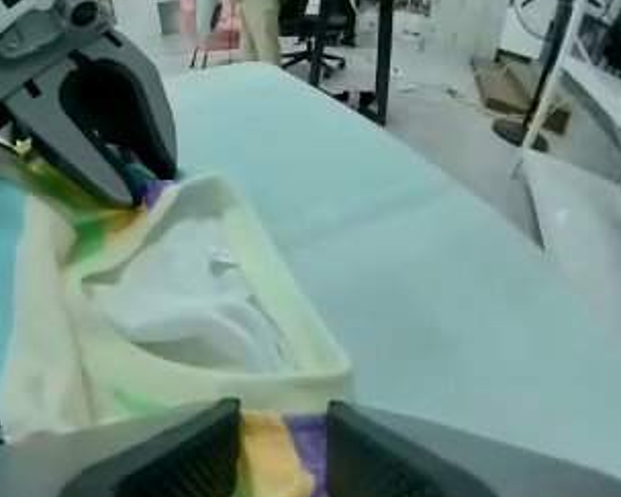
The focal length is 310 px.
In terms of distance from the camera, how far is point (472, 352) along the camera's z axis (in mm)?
129

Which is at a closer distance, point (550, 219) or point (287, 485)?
point (287, 485)

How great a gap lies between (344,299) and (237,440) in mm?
78

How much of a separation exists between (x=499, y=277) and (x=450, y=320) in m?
0.05

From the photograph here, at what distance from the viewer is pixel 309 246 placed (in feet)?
0.56

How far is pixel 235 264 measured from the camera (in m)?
0.15

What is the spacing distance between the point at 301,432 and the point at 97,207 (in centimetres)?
17.1

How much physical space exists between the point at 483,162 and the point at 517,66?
228.4 cm

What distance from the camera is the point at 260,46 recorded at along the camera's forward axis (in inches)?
66.53

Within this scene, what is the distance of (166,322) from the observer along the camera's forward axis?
0.415 feet

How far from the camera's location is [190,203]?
0.543ft

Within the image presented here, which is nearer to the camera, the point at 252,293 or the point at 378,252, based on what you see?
the point at 252,293

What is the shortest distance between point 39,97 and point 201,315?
15.5 cm

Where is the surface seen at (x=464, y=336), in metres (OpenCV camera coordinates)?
(0.073, 0.041, 0.135)

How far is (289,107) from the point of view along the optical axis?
0.993 feet

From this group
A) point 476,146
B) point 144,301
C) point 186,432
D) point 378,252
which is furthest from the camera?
point 476,146

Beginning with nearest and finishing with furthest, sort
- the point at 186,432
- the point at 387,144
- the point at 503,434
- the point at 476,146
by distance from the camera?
the point at 186,432 → the point at 503,434 → the point at 387,144 → the point at 476,146

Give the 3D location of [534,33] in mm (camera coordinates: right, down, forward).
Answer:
(2503, -2349, 2640)

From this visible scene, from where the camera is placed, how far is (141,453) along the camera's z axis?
0.06 m

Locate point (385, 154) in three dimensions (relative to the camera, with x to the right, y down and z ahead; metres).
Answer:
(0.060, -0.075, 0.242)

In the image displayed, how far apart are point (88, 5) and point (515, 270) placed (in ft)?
0.95

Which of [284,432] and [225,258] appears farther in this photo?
[225,258]

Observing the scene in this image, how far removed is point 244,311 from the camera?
134 millimetres
